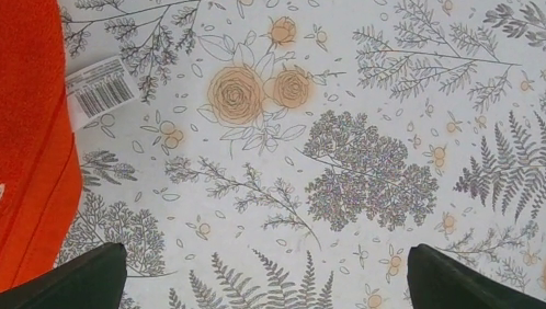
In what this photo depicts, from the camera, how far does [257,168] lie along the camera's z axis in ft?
1.089

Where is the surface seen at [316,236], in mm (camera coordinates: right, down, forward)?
(33, 62, 353)

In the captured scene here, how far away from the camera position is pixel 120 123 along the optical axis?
0.296 metres

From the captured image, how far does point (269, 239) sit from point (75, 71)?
16.8 centimetres

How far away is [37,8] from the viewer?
0.865ft

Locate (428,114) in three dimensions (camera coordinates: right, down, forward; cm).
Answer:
(12.5, -3.2, 38.3)

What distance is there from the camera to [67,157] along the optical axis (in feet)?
0.898

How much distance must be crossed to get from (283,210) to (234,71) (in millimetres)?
104

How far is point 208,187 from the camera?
12.59 inches

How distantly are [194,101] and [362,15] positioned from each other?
0.465 feet

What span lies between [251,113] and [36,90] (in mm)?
133

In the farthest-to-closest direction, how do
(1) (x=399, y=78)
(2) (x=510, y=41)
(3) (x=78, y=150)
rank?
1. (2) (x=510, y=41)
2. (1) (x=399, y=78)
3. (3) (x=78, y=150)

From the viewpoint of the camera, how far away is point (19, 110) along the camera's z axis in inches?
10.45

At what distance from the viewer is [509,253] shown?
42.8cm

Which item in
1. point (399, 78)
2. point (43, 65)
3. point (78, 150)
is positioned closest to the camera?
point (43, 65)

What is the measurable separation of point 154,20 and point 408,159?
21.8cm

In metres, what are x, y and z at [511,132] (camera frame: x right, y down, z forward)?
(0.212, -0.019, 0.419)

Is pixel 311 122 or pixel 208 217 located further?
pixel 311 122

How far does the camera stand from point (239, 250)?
1.084ft

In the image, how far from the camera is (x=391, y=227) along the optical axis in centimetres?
37.8

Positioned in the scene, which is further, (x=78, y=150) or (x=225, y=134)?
(x=225, y=134)

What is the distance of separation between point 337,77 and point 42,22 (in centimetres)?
19.5

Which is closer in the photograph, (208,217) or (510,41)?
(208,217)
